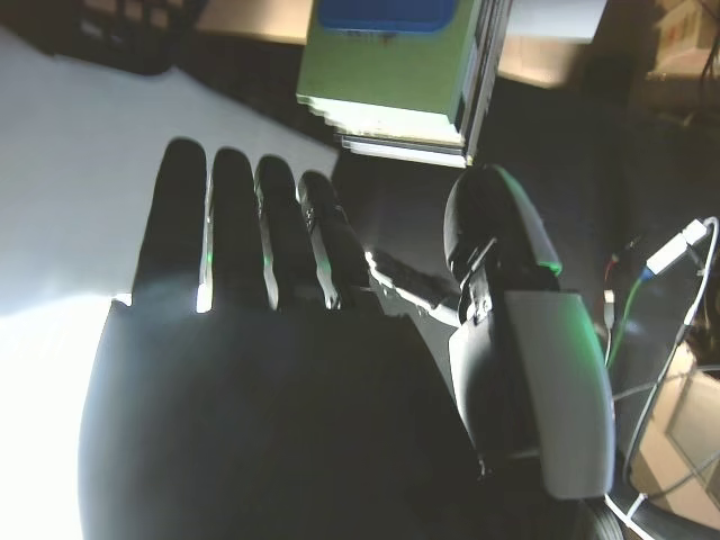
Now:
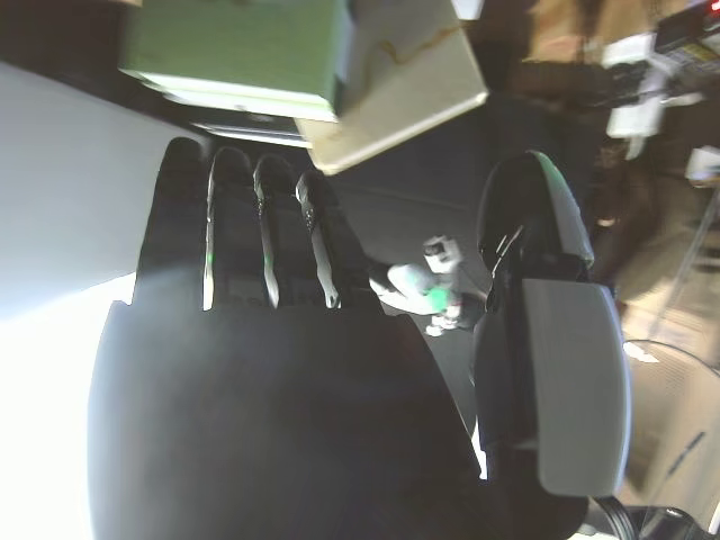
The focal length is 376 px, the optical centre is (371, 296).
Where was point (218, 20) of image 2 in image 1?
[368, 55]
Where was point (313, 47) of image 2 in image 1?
[443, 74]
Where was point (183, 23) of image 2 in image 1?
[341, 58]
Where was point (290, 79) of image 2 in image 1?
[422, 100]
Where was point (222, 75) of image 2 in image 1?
[367, 99]
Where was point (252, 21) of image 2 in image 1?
[395, 55]
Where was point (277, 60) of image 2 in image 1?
[412, 85]
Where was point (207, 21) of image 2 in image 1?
[360, 57]
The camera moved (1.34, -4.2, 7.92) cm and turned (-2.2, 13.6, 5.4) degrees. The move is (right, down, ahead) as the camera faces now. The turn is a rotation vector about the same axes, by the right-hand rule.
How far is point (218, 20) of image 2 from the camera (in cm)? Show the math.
Same point in image 1: (368, 55)
Lens distortion: too large to triangulate
Depth by eye: about 40.7 cm
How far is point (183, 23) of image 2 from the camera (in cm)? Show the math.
Same point in image 1: (341, 58)
Lens distortion: too large to triangulate
Depth by eye: about 41.1 cm
